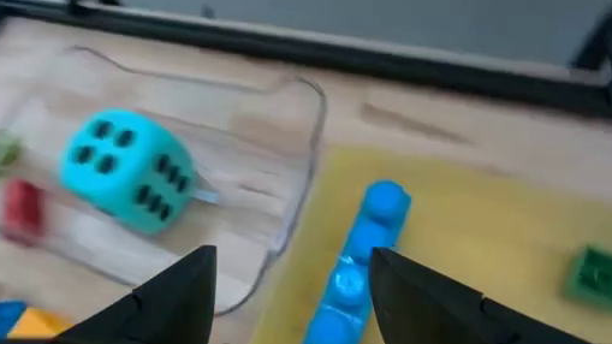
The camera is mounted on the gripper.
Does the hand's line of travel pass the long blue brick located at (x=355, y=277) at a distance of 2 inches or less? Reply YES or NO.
NO.
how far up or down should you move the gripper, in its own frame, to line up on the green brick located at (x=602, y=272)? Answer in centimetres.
Down by 7.7 centimetres.
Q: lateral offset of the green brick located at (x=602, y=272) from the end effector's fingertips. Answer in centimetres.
Right by 20.9 centimetres.
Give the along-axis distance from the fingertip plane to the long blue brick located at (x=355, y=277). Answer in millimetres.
117 millimetres.
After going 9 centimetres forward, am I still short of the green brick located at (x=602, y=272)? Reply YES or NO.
YES.
